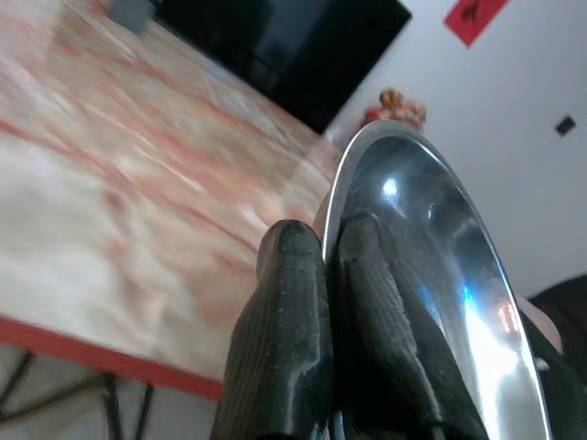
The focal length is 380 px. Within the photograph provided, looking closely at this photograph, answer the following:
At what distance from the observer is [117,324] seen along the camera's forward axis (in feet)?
0.646

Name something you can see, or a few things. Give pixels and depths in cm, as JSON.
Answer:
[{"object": "tabletop", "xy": [110, 165], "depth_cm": 30.0}, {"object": "steel bowl", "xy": [431, 265], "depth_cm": 21.1}]

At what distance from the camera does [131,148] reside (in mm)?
342

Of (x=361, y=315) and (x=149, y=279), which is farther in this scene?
(x=149, y=279)

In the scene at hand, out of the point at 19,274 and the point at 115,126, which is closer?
the point at 19,274

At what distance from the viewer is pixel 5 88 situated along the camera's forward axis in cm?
29.2

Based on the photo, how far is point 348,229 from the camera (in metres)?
0.091

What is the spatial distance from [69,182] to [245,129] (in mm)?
393

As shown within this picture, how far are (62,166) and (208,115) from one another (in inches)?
12.66

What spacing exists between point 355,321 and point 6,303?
0.589ft

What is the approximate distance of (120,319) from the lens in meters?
0.200

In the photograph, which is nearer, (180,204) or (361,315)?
(361,315)

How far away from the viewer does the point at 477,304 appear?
8.72 inches

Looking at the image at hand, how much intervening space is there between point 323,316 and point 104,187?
0.859 feet

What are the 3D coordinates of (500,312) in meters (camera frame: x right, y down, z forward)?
(0.121, 0.054, 0.221)

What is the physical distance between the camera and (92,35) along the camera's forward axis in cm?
51.8

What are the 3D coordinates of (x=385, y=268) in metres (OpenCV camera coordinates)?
(0.017, 0.009, 0.070)

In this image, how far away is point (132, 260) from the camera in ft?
0.778
